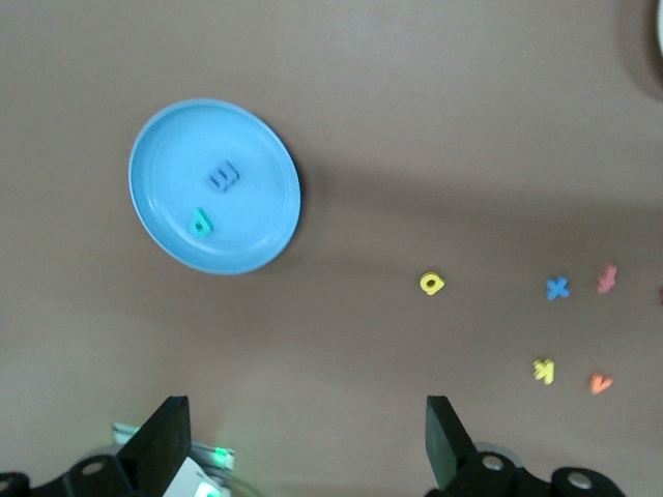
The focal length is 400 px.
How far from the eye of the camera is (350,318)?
0.53m

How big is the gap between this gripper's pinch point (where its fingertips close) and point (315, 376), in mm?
417

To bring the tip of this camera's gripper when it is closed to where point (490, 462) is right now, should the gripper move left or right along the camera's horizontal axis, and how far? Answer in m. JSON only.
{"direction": "right", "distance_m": 0.051}

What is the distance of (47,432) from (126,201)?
0.46m

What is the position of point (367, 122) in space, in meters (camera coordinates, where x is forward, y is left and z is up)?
(0.432, -0.035, 0.140)

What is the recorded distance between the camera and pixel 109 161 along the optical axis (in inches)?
18.66

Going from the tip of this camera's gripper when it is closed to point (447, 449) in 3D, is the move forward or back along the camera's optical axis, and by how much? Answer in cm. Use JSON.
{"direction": "back", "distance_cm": 4.3}

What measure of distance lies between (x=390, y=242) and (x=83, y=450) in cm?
62.9

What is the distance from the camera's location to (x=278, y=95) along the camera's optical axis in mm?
430

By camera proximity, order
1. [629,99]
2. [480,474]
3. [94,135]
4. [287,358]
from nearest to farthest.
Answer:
[480,474], [629,99], [94,135], [287,358]

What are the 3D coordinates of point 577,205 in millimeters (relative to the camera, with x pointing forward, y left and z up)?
(445, -271, 53)

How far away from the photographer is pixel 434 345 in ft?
1.73

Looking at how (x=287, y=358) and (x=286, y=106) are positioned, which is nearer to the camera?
(x=286, y=106)

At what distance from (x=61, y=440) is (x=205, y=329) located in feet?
1.20

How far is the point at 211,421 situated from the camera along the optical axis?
0.62 m

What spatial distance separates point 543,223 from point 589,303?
4.96 inches

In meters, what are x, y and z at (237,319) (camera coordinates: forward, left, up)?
(0.542, 0.131, -0.090)

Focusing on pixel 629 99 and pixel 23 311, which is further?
pixel 23 311

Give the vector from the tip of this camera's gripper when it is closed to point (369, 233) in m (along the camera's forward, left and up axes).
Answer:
(0.314, -0.051, 0.086)

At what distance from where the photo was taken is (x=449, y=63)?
0.40m

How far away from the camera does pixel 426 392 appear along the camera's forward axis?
559mm

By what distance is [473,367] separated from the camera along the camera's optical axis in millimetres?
536

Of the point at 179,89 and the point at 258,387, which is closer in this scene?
the point at 179,89

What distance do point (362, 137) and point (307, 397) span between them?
37.1 cm

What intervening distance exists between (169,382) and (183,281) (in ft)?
0.58

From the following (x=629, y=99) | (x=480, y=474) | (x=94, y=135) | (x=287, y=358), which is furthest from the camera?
(x=287, y=358)

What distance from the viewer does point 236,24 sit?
40.7 centimetres
